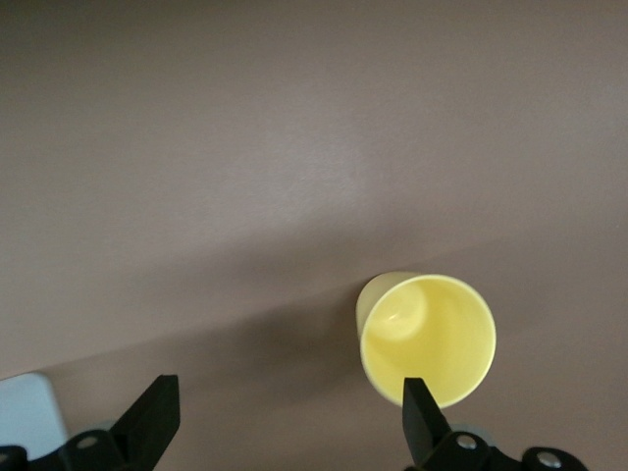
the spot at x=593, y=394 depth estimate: 31 cm
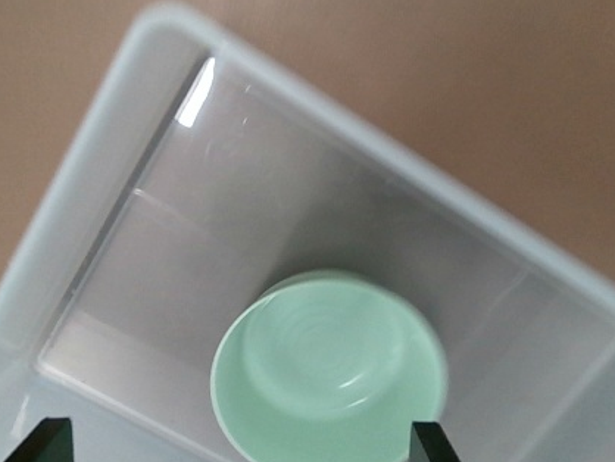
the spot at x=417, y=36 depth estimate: 29 cm
